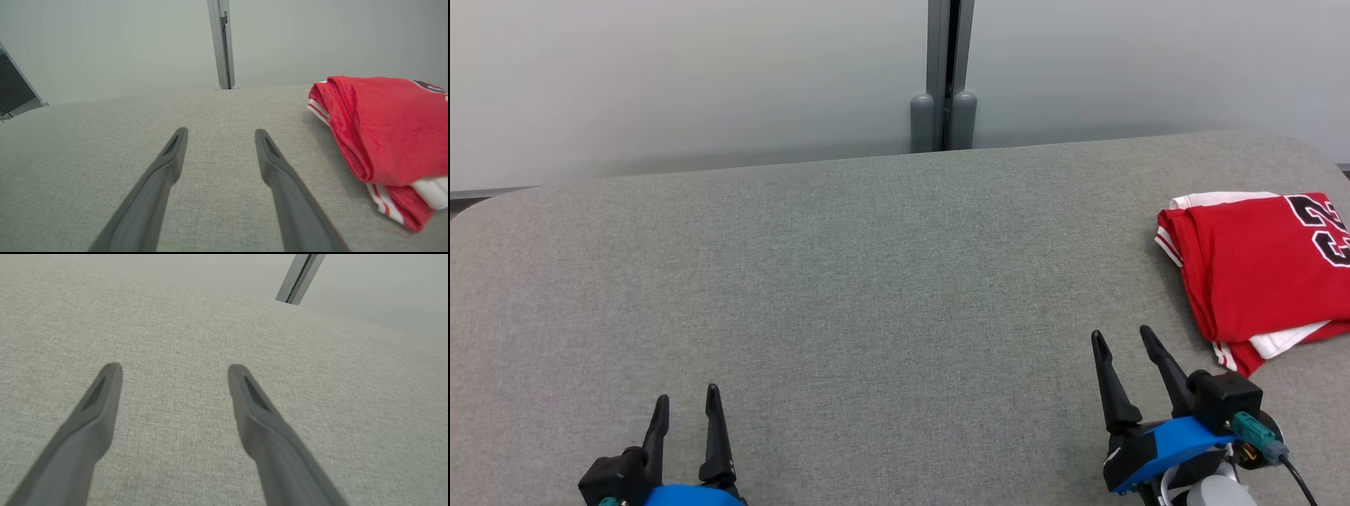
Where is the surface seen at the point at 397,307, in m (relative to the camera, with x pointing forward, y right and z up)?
(0.761, 0.441, 0.186)

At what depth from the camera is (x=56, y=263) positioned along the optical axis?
0.332m

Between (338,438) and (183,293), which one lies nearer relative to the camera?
(338,438)

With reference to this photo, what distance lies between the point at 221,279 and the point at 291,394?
20.42 inches

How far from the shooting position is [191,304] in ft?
1.069

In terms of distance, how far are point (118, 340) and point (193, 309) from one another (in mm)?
113

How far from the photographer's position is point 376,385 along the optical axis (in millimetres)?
291

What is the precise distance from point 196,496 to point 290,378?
141 millimetres

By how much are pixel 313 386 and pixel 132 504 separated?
0.589ft

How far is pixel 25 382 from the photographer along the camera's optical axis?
0.173 meters

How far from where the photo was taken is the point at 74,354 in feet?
0.670

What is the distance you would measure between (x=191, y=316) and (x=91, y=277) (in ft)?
0.482

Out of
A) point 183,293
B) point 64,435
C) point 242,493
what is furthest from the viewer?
point 183,293

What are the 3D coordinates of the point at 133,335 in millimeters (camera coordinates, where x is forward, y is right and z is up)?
(243, -80, 40)

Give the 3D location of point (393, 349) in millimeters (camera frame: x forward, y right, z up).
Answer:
(374, 209, 40)

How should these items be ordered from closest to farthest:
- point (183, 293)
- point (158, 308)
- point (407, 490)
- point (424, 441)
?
point (407, 490) → point (424, 441) → point (158, 308) → point (183, 293)

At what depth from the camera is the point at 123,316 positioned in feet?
0.862

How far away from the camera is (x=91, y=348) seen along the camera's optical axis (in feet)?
0.703

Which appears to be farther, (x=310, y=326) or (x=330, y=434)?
(x=310, y=326)

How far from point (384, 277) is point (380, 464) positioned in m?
0.636

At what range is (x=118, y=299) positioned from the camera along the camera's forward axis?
0.948ft

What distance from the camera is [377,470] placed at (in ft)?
0.701

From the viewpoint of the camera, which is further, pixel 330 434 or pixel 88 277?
pixel 88 277
